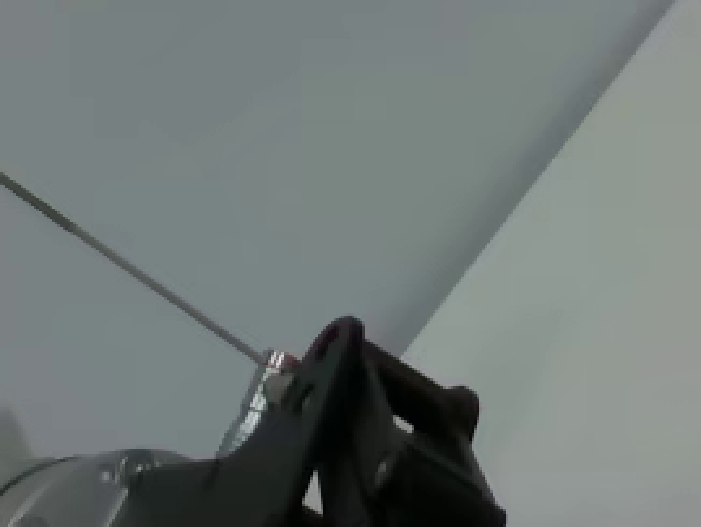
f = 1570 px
(1) Now find how far point [134, 103] is from point [1, 165]. Use centimeters. A rough figure will do.
Solution: About 7 centimeters
(2) distance from camera to point [358, 58]? Use centimeters. A rough figure will do.
Solution: About 76 centimeters
(3) Range to point [22, 150]? Use centimeters. A rough figure will do.
Solution: About 73 centimeters
(4) depth of point [170, 332]
Use centimeters. A rough figure will do.
Solution: About 77 centimeters
(5) Let me know the depth of point [467, 382]. Use centimeters. A rough figure will do.
Solution: About 72 centimeters
(6) Please tell me the depth of point [1, 165] as seen from the camera. Use centimeters. A rough figure will do.
Solution: About 73 centimeters
